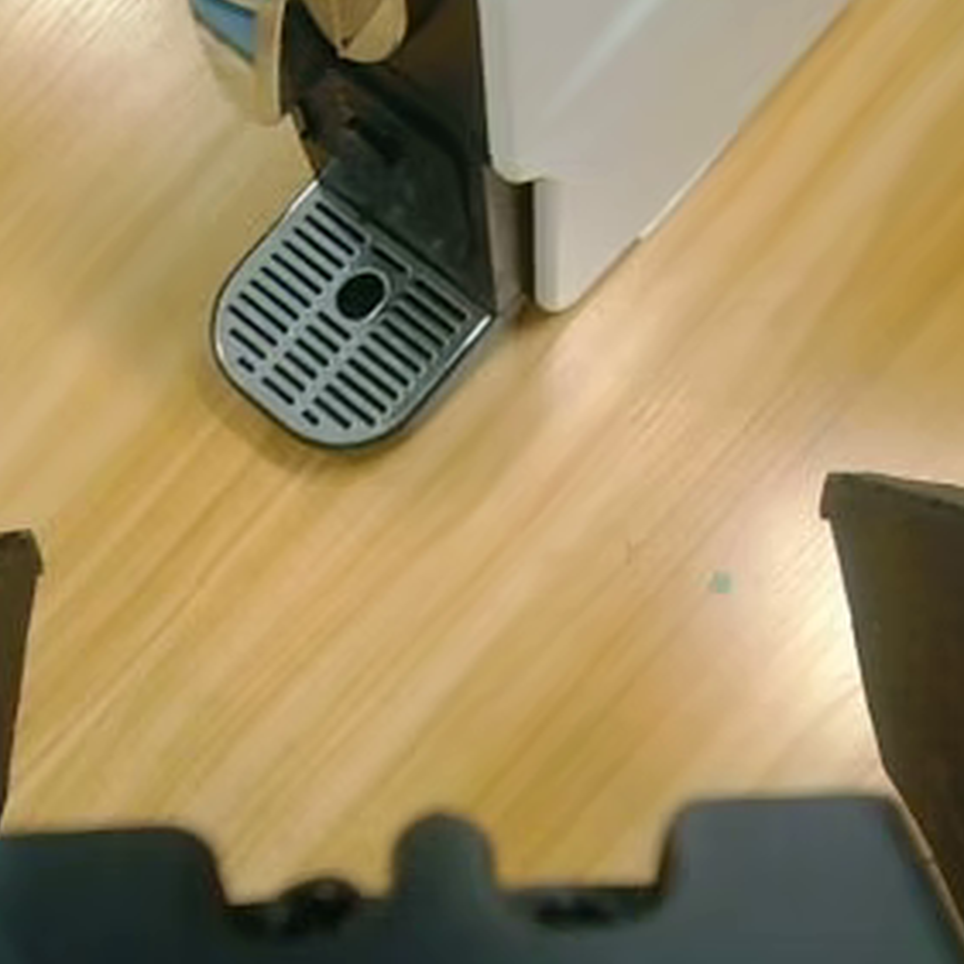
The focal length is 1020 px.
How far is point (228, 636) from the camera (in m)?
0.364
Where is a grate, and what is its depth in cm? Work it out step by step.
Location: (341, 331)
Opposite edges: (247, 255), (426, 399)
Size in pixels = sqrt((426 - 247)**2 + (399 - 255)**2) = 230 px
True size ~ 8.3 cm
Depth = focal length * true size / size in pixels = 1020 * 8.3 / 230 = 36.8 cm
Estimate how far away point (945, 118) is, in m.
0.367
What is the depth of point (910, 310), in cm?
35.7
